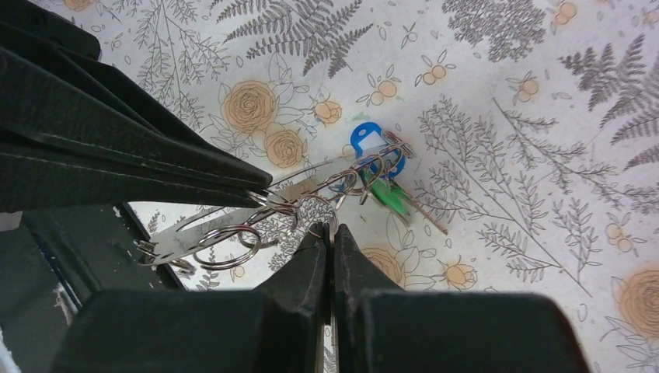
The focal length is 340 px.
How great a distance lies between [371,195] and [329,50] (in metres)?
0.109

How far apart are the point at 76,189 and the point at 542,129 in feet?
0.811

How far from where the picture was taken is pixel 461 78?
0.750 ft

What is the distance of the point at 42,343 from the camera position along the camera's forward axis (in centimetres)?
23.5

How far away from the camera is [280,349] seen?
0.138 ft

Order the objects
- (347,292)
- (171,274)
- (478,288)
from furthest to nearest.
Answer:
(171,274) → (478,288) → (347,292)

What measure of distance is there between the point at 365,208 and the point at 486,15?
0.158 m

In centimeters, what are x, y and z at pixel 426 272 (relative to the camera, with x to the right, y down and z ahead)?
(6.1, 5.3, 21.8)

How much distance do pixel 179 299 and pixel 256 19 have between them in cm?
25.9

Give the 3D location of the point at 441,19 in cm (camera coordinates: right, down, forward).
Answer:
(7.6, -12.0, 23.4)

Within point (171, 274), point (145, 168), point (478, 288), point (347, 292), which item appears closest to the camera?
point (347, 292)

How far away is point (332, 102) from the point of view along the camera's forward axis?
23.6cm

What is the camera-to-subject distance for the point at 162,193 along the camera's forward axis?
0.321 ft

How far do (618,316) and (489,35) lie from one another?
7.78 inches

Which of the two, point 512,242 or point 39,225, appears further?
point 39,225

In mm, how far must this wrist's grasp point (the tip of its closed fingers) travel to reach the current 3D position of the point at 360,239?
79

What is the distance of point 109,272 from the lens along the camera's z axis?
9.40 inches

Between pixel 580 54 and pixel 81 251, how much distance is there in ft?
1.229

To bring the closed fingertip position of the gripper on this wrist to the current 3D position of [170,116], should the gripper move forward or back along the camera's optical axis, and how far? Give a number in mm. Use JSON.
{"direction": "back", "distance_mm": 23}

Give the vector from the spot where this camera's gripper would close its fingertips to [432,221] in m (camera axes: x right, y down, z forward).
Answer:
(0.066, 0.002, 0.071)

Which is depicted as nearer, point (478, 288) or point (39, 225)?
point (478, 288)

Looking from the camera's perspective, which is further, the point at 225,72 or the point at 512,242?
the point at 225,72

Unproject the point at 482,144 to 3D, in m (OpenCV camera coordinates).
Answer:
(0.099, -0.031, 0.222)

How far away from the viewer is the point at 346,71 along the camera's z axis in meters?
0.237

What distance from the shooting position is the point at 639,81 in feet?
0.710

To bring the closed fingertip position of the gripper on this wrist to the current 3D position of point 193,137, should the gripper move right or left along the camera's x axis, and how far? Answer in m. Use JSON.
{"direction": "left", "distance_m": 0.051}

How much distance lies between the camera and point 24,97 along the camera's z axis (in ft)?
0.242
